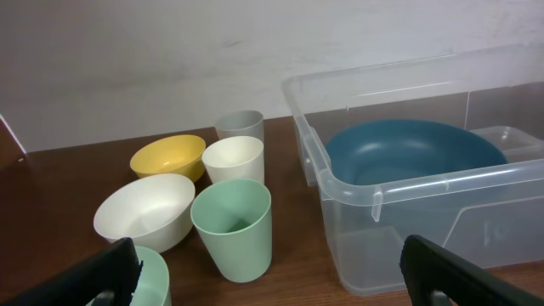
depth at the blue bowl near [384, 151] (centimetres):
41.2
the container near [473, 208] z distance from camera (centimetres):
18.9
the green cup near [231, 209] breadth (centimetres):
6.5
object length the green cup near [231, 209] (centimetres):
9.7
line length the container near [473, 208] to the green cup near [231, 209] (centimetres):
21.2
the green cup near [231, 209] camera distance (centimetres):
29.5
